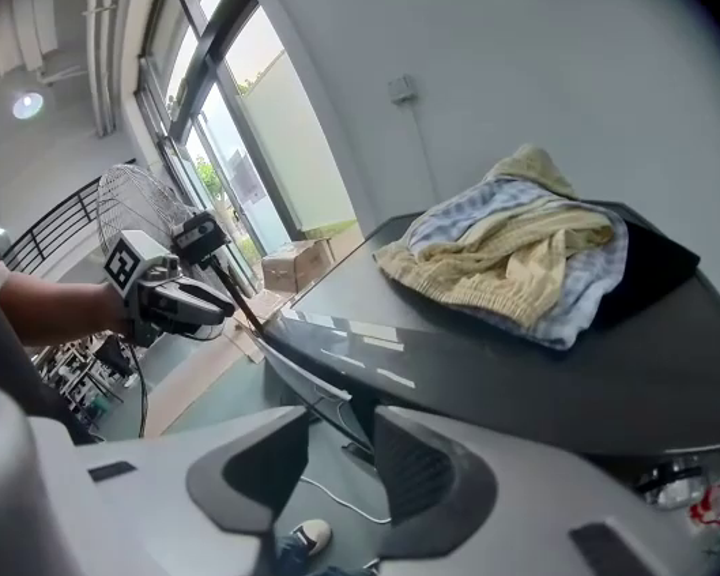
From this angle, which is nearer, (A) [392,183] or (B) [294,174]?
(A) [392,183]

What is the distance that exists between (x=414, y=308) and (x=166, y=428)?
93.11 inches

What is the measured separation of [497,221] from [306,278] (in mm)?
1217

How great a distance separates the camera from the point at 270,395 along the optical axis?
1.238 m

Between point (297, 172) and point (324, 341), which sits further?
point (297, 172)

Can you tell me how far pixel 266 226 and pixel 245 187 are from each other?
1.479 ft

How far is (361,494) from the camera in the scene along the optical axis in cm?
60.4

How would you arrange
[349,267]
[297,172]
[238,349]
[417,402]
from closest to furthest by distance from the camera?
[417,402] → [349,267] → [297,172] → [238,349]

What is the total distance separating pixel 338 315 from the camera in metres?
0.257

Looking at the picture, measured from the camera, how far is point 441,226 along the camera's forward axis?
0.245 m

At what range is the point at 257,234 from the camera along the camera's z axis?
85.21 inches

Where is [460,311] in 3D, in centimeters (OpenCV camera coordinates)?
(9.8, 2.1, 18.9)

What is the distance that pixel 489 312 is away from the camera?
0.489 ft

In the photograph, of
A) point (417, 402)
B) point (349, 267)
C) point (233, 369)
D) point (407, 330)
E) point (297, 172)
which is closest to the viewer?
point (417, 402)

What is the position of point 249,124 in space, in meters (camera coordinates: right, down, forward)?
(-0.846, -1.341, 1.291)

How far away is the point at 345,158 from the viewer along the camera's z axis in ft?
2.644

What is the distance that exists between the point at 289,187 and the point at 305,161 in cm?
31.2

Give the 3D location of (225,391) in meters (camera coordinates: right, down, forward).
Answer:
(-1.129, 0.861, 1.380)

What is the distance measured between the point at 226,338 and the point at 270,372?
43.34 inches

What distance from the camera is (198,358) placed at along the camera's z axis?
1.901 m

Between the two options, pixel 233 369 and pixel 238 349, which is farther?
pixel 238 349

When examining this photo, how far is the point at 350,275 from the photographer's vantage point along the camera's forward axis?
0.347m

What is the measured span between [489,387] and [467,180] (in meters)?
0.735
